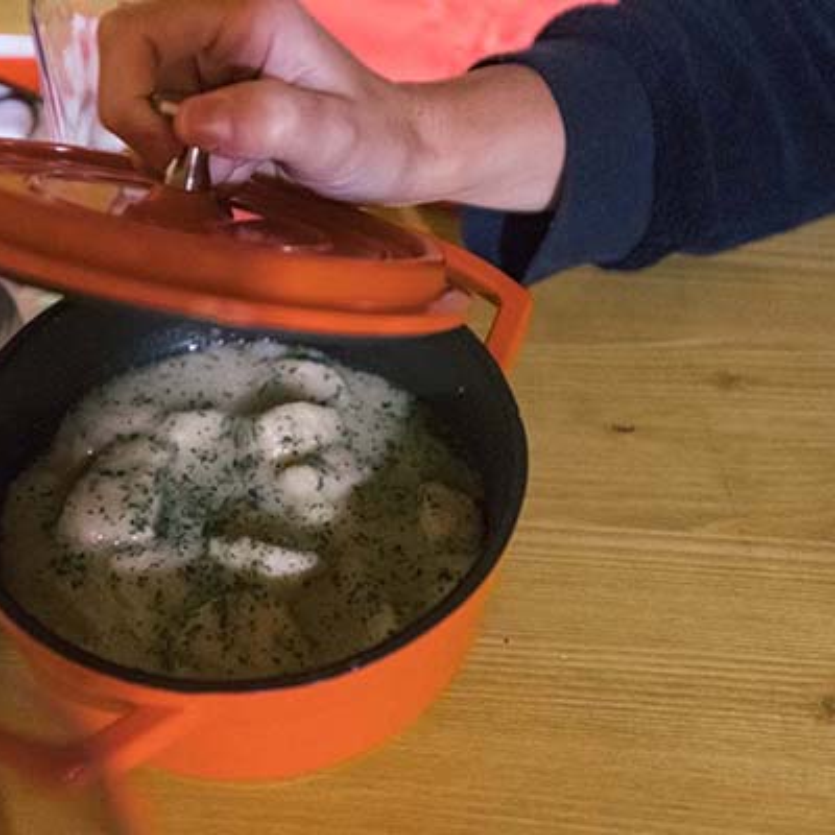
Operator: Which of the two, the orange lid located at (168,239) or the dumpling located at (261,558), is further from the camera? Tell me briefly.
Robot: The dumpling sits farther back.
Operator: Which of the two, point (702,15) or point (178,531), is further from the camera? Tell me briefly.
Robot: Point (702,15) sits farther back.
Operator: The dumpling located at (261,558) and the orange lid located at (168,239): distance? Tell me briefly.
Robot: roughly 14.4 cm
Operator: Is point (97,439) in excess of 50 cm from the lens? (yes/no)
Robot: yes
